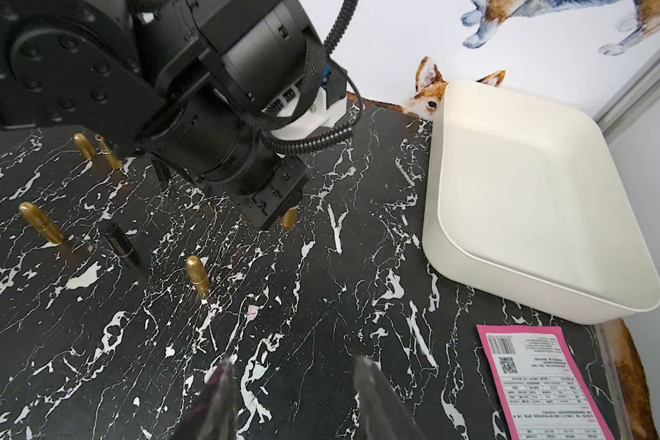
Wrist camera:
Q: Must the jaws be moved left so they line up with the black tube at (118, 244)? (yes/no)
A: Yes
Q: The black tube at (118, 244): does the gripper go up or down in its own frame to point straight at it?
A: Down
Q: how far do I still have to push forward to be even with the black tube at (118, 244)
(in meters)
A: 0.238 m
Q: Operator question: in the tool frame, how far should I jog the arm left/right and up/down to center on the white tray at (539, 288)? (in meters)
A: Right 0.278 m and down 0.158 m
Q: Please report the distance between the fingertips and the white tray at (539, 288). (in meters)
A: 0.387 m
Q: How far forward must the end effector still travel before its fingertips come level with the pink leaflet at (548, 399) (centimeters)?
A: 15.6 cm
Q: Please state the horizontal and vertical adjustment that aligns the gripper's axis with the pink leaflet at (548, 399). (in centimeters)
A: Right 27.9 cm and down 25.2 cm
